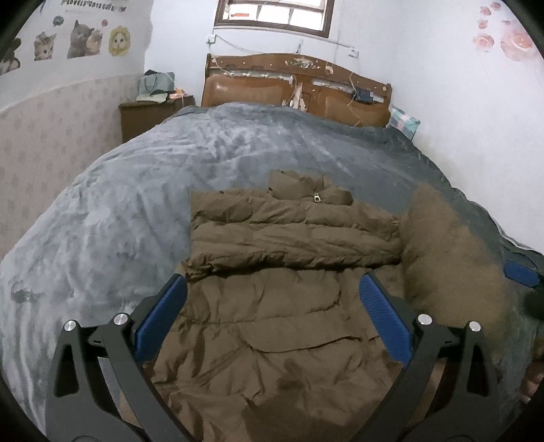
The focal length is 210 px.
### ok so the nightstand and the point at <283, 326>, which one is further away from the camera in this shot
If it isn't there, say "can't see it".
nightstand

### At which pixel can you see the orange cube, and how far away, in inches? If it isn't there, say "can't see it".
can't see it

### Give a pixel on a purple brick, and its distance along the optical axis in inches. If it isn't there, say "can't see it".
can't see it

